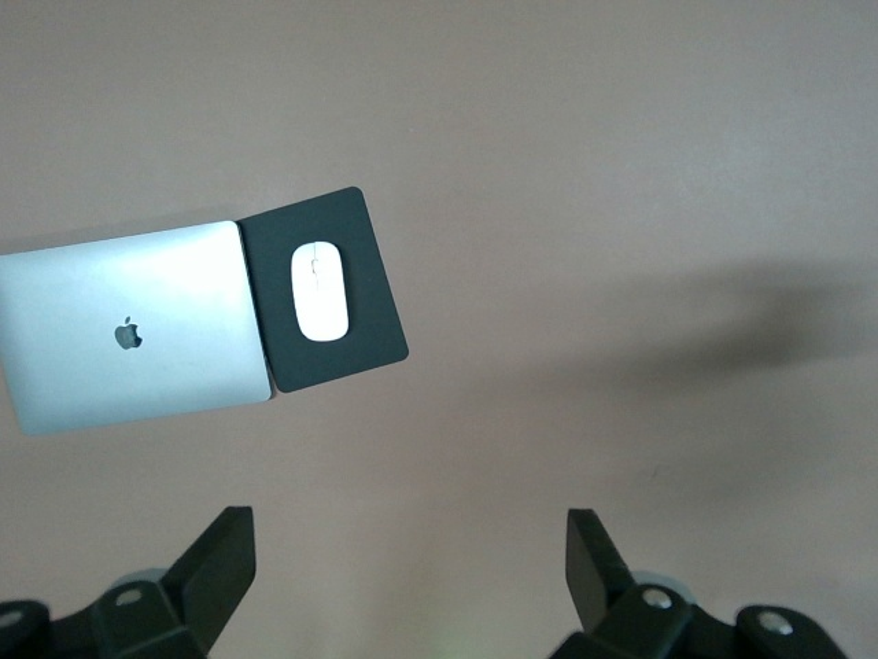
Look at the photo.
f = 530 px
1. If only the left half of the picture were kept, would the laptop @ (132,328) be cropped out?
No.
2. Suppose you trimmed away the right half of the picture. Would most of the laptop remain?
Yes.
